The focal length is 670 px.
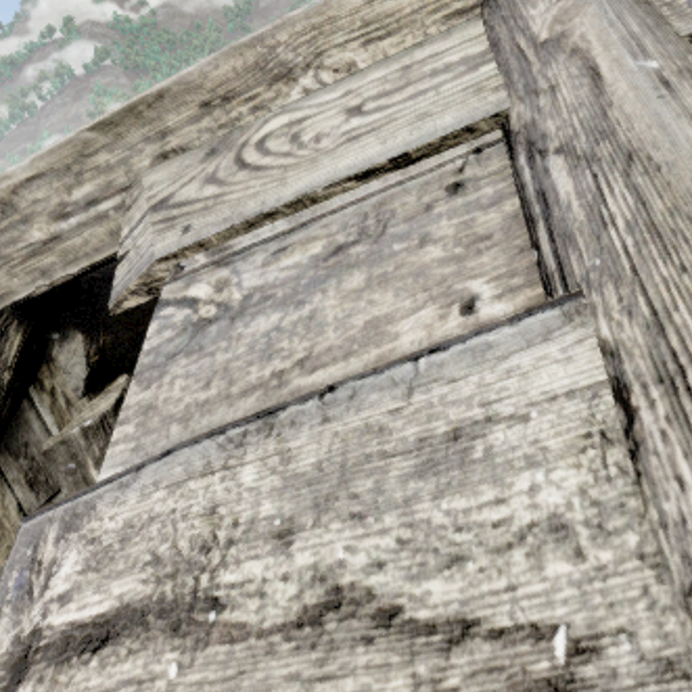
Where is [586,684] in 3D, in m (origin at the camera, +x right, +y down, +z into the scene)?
(0.25, 0.34, 0.71)

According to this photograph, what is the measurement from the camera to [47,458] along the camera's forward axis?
2.81 m

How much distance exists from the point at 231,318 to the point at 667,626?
3.55 ft

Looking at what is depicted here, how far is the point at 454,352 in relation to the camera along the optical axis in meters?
1.04

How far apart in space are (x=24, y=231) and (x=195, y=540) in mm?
1749

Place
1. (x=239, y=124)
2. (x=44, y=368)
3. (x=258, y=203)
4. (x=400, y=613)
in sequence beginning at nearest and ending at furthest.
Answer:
(x=400, y=613) < (x=258, y=203) < (x=239, y=124) < (x=44, y=368)

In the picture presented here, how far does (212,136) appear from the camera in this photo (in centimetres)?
214

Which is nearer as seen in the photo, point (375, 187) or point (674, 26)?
point (674, 26)

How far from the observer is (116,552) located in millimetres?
1253

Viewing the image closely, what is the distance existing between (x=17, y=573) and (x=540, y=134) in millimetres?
1240

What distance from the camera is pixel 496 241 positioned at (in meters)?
1.21

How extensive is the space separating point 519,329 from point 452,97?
784 mm

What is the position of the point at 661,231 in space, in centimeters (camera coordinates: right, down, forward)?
(44, -16, 86)

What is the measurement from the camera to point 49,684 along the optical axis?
1180 mm

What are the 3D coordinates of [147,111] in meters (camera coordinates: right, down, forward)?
(-0.62, -0.76, 2.18)

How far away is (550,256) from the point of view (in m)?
1.07

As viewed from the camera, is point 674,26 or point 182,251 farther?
point 182,251

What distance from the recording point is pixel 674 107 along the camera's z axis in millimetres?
983

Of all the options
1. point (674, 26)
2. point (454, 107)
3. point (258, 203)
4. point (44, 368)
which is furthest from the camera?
point (44, 368)

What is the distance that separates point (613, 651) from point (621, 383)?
0.30m

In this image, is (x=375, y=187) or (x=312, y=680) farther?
(x=375, y=187)

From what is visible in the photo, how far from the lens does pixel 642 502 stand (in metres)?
0.75

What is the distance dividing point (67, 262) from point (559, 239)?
195cm
